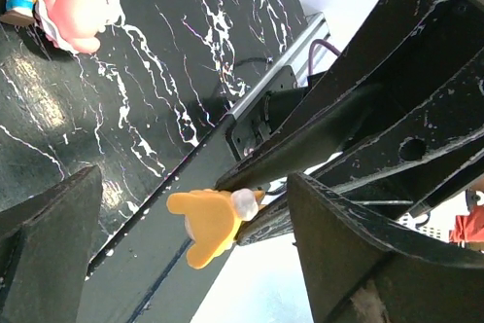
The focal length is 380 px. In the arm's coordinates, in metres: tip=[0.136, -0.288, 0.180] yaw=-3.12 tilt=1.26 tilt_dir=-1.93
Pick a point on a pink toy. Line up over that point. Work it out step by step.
Pink toy: pixel (73, 15)
Going straight down, the gripper lands at: (11, 189)
Gap right in the image: about 0.016 m
Gap up in the image: about 0.126 m
Image right, in the arm's axes = (cos(yaw), sin(yaw)) = (cos(-3.12), sin(-3.12)) = (-1.000, -0.022)
Image up, in the arm's axes = (-sin(yaw), cos(yaw)) = (0.022, -1.000)
Move = gap right * image right + gap up * image up = 0.016 * (-1.000, -0.022) + 0.126 * (0.022, -1.000) = (-0.013, -0.126) m
New position = tip + move = (0.136, -0.288) + (-0.013, -0.126) = (0.123, -0.414) m
Distance to move = sqrt((-0.013)^2 + (-0.126)^2) = 0.127 m
Lined up already (within 0.02 m)? 0.127 >= 0.02, so no
